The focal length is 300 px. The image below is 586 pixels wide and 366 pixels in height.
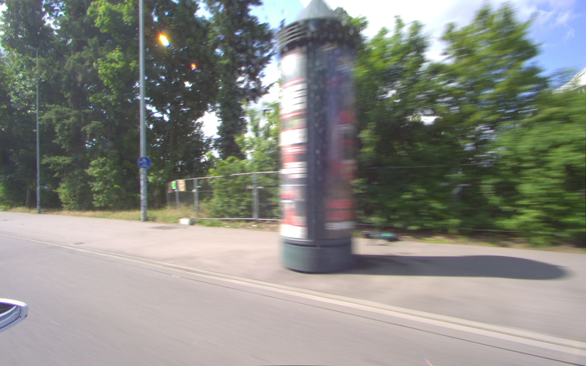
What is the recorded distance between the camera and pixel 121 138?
70.9ft

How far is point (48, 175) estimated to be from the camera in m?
27.5

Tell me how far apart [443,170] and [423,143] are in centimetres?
101

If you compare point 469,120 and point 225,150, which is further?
point 225,150

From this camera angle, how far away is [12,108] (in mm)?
26386

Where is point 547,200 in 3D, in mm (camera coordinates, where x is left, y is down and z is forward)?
(-5920, 275, 6995)

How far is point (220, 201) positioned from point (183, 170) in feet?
31.7

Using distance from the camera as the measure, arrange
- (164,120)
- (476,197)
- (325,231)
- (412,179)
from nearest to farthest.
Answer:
(325,231) → (476,197) → (412,179) → (164,120)

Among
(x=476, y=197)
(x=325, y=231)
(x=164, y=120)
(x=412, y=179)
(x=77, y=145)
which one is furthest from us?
(x=77, y=145)

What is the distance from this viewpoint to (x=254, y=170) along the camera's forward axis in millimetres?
13007

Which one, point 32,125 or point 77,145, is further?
point 32,125

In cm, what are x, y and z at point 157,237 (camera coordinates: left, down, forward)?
(457, 157, 1007)

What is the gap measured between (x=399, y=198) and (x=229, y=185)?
7.07m

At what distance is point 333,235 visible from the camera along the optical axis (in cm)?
543

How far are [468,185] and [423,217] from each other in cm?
246

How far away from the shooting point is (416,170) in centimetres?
916

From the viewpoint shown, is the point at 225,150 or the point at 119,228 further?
the point at 225,150

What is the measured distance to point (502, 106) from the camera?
8.41 metres

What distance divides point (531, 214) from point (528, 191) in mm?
667

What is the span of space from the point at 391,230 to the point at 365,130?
3.53 metres

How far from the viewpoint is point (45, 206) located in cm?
2676

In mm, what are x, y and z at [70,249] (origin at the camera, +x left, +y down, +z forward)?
(6146, 1616, 8268)

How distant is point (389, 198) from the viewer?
9283mm
